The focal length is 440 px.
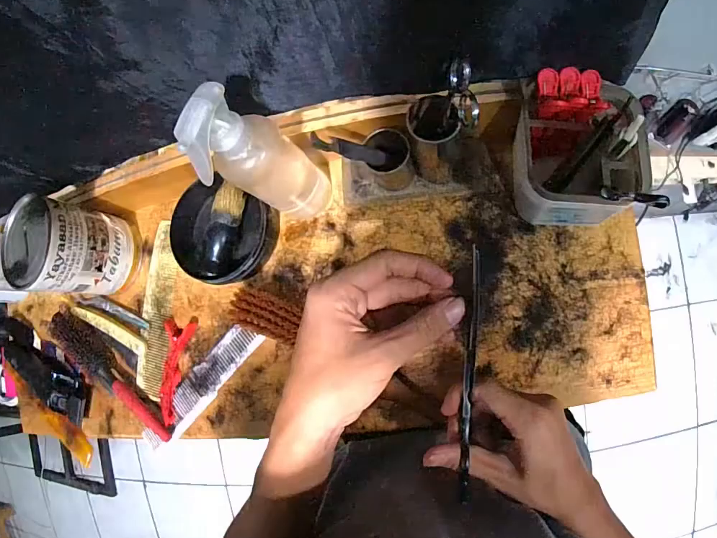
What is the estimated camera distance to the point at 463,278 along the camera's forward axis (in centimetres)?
37.4

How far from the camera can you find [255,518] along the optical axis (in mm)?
277

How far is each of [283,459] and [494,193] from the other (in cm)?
27.4

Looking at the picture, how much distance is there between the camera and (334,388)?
0.790ft

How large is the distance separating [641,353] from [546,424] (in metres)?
0.154

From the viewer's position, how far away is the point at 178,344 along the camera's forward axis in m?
0.407

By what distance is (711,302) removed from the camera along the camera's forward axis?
107.6cm

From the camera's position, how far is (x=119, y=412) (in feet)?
1.400

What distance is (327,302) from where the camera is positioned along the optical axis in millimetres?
253

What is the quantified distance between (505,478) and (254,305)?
0.792 feet

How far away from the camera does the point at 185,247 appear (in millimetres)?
388

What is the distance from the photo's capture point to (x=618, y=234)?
1.135 ft

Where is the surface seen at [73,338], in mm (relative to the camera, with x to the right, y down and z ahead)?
(-340, 72, 439)

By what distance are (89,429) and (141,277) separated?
7.87 inches

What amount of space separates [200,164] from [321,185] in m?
0.161

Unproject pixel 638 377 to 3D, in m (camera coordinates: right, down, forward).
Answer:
(0.248, 0.093, 0.327)

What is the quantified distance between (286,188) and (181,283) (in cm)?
15.9

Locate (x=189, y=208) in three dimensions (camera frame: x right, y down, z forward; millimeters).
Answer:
(-159, -58, 392)
